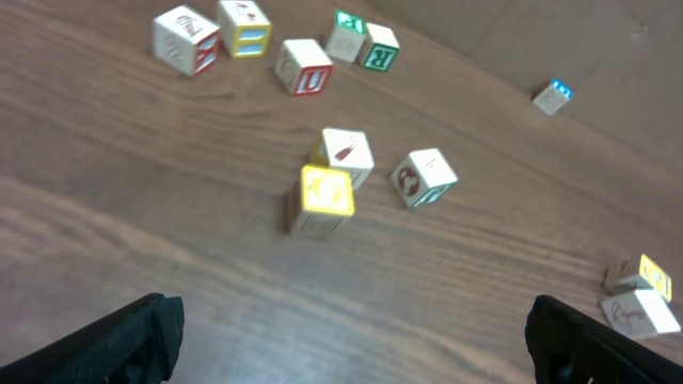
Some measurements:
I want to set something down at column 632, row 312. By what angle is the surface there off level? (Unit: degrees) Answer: Around 90 deg.
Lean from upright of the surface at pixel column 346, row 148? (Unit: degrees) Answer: Around 90 deg.
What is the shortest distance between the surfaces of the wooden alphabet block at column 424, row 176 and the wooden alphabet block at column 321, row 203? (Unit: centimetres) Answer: Around 5.8 centimetres.
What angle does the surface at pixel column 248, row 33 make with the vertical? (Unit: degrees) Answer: Around 2 deg.
